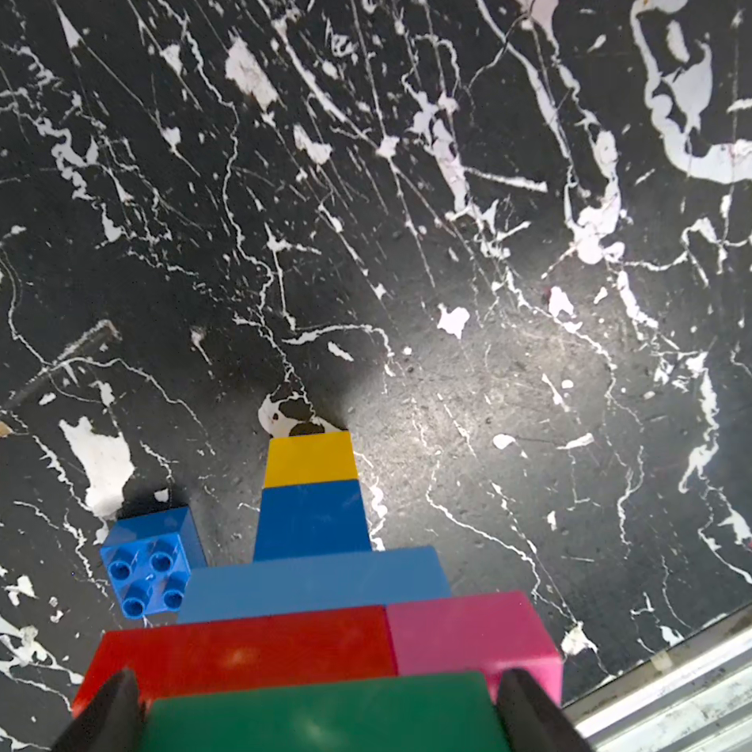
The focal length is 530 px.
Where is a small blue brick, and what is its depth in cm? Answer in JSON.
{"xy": [335, 581], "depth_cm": 12.4}
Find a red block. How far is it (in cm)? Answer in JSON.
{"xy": [335, 643], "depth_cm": 10.5}
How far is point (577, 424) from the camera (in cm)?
21.0
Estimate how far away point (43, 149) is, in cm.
17.4
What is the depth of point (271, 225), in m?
0.183
